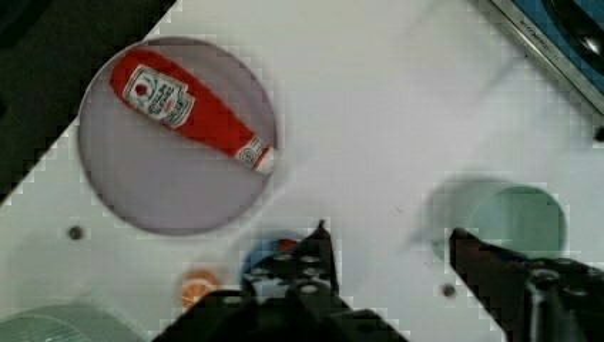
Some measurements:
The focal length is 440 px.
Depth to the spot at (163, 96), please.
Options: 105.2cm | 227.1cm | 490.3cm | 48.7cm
48.7cm
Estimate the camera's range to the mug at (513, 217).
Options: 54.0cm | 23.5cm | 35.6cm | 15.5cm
54.0cm
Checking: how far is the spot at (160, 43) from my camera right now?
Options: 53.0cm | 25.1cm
53.0cm
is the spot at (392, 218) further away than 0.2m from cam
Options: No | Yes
Yes
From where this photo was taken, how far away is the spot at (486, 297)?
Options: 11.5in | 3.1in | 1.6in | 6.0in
6.0in
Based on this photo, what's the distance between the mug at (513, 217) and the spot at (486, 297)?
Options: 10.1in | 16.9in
16.9in
